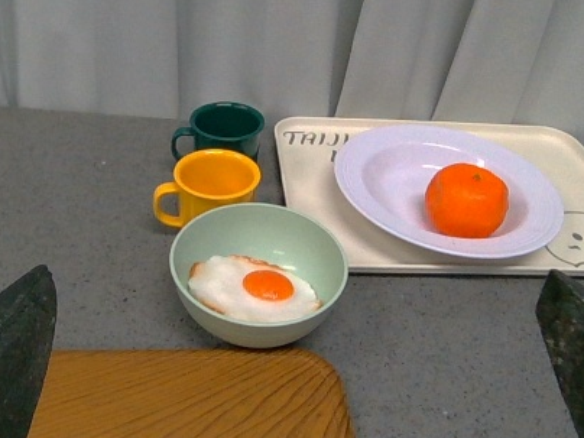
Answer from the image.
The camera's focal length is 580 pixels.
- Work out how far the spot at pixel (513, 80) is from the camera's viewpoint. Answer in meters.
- 0.705 m.
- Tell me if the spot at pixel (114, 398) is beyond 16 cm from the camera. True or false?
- True.
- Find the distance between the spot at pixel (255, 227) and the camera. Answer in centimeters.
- 49.5 cm.
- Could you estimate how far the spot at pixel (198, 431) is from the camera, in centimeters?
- 36.8 cm.
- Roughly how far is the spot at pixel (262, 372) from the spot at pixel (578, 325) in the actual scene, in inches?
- 13.3 in.
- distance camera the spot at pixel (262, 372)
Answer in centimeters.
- 41.1 cm.
